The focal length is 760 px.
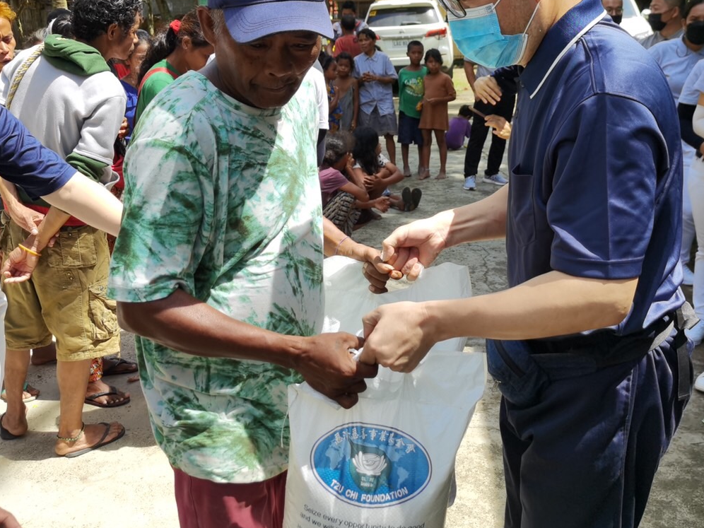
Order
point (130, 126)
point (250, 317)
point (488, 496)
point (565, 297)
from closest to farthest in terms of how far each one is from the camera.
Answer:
point (565, 297) → point (250, 317) → point (488, 496) → point (130, 126)

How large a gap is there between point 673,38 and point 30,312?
182 inches

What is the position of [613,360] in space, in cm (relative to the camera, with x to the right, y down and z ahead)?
(55, 20, 159)

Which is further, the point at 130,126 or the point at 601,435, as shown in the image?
the point at 130,126

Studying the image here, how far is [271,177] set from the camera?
1.66 metres

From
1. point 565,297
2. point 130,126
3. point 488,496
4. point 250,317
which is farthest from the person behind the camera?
point 130,126

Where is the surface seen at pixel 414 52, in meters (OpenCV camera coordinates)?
(0.79, -2.65, 9.44)

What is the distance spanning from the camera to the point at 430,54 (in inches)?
359

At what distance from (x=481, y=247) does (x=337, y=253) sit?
4.23m

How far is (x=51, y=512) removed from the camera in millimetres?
3217

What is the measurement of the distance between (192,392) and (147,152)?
1.75 ft

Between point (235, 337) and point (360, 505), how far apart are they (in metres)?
0.45

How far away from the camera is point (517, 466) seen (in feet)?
6.13

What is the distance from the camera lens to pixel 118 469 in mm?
3508

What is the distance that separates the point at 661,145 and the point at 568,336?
436 mm

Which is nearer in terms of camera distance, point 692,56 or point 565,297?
point 565,297

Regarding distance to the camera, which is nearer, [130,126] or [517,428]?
[517,428]

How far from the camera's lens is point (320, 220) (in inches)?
72.7

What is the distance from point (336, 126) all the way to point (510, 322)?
293 inches

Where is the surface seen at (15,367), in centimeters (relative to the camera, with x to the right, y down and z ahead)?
(-161, 49, 374)

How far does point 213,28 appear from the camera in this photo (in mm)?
1607

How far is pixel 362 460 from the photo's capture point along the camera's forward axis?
1615 millimetres

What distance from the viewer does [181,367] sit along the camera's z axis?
1641mm
